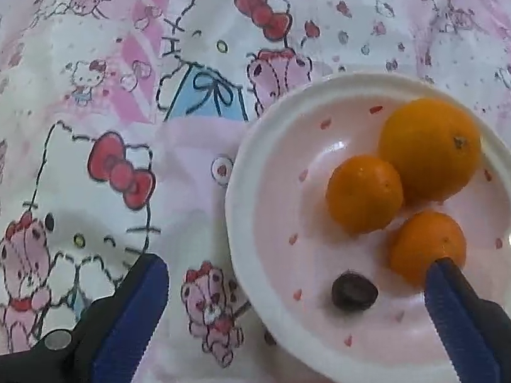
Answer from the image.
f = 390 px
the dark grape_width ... 22 mm.
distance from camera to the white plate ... 191 mm.
